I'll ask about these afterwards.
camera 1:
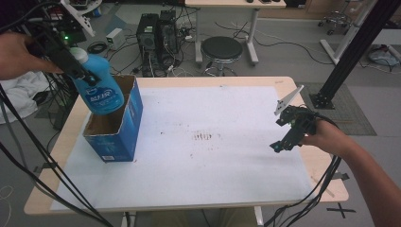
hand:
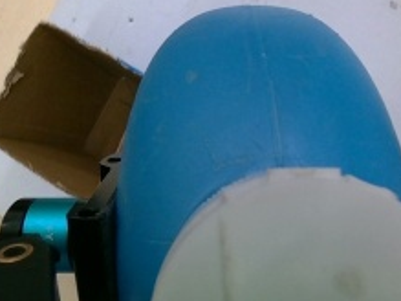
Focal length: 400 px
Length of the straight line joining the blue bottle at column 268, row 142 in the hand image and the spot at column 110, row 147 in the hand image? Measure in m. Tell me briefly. Looks like 0.393 meters.
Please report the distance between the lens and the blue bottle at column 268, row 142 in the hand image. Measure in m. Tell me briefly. Roughly 0.084 meters from the viewpoint.
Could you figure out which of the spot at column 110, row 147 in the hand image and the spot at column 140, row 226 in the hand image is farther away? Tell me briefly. The spot at column 110, row 147 in the hand image is the more distant one.
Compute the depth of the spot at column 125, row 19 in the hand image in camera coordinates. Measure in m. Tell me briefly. I'd estimate 0.461 meters.
